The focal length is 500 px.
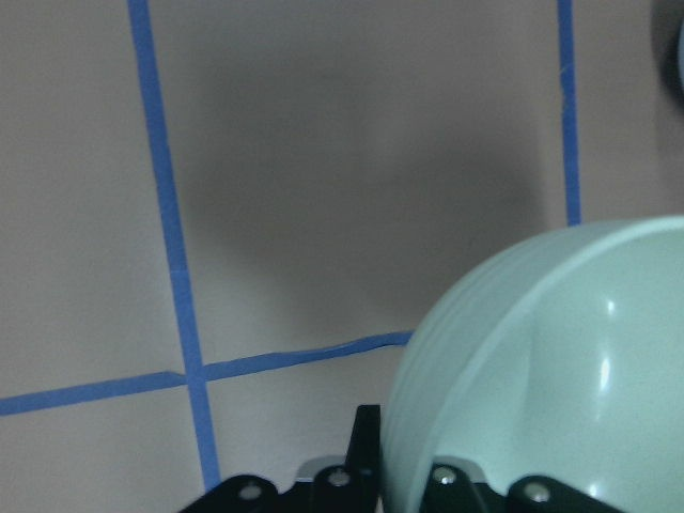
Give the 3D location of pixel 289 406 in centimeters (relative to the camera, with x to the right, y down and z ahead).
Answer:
(-3.3, 8.7, 29.0)

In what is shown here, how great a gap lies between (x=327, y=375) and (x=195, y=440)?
0.083 m

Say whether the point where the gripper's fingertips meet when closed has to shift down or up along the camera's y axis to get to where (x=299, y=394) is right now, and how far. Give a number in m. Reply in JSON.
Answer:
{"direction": "down", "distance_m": 0.022}

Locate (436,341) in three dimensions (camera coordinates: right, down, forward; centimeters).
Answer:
(2.3, 2.1, 12.5)

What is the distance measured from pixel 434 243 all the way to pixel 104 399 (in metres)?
0.207

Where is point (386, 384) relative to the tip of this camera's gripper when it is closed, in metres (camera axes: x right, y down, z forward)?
(0.013, 0.019, 0.140)

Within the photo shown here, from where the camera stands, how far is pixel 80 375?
0.880 ft

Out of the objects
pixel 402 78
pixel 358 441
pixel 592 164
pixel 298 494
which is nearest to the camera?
pixel 298 494

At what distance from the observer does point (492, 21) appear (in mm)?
287

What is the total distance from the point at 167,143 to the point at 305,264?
9.8 cm

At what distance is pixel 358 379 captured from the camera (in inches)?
11.69

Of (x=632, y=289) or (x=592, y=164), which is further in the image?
(x=592, y=164)

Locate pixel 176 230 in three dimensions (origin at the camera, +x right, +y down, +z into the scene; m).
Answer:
(-0.091, -0.015, 0.269)

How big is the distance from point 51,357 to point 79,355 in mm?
14

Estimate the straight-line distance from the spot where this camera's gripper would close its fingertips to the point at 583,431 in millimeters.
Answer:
68

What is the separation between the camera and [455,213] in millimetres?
297

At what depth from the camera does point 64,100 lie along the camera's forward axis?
0.825 feet

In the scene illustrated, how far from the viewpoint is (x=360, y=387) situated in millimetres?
298

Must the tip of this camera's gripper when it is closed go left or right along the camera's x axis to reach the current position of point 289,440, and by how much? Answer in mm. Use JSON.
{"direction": "left", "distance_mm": 45}

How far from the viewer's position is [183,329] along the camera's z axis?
27.5 centimetres

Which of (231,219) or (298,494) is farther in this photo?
(231,219)

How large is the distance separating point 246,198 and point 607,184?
0.224 metres

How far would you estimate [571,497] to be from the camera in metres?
0.103

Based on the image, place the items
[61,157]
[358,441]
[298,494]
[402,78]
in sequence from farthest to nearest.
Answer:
1. [402,78]
2. [61,157]
3. [358,441]
4. [298,494]

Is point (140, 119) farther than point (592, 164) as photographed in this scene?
No

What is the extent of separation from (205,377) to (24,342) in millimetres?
96

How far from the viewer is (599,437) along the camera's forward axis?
165mm
